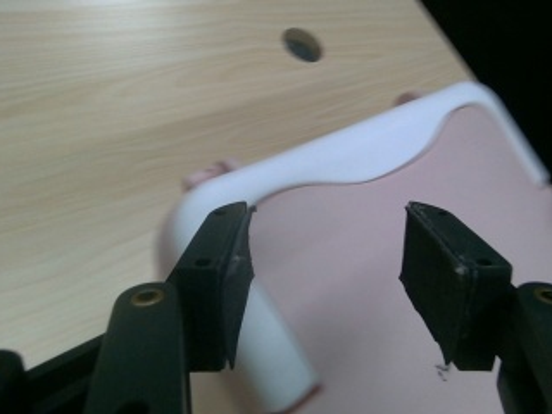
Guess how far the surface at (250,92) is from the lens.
36.1 cm
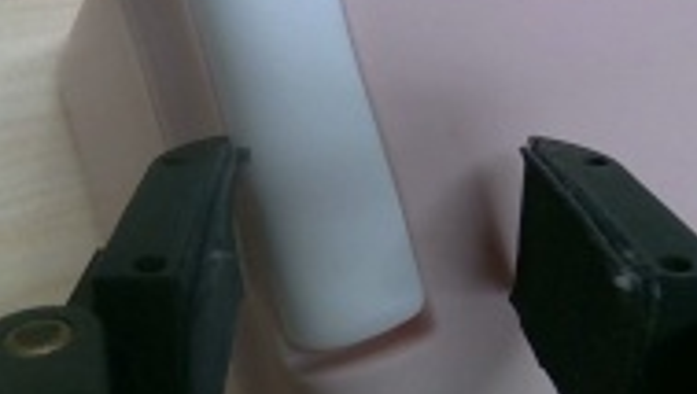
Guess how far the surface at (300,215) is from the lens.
9.8 cm
